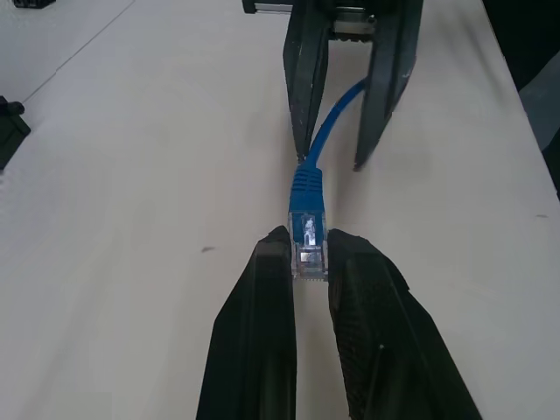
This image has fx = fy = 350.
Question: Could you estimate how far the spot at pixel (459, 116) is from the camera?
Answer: 208 mm.

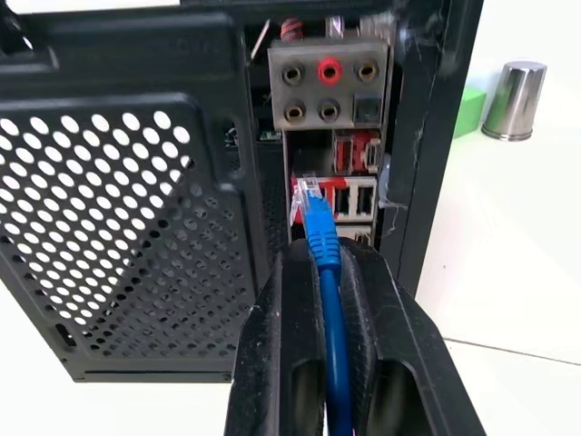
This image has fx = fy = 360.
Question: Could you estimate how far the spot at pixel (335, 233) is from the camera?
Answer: 92 mm.

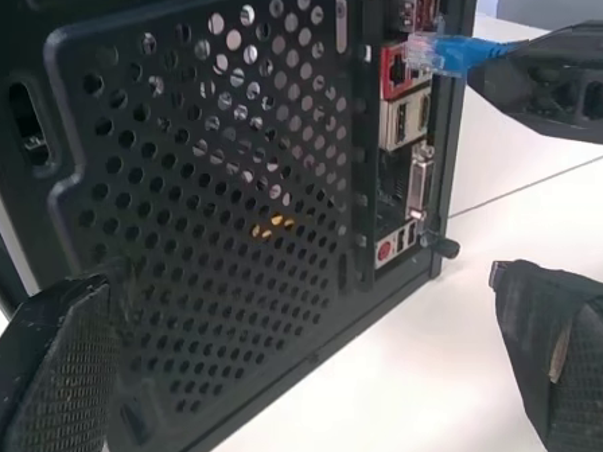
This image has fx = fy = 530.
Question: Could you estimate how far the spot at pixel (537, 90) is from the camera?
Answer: 151 mm.

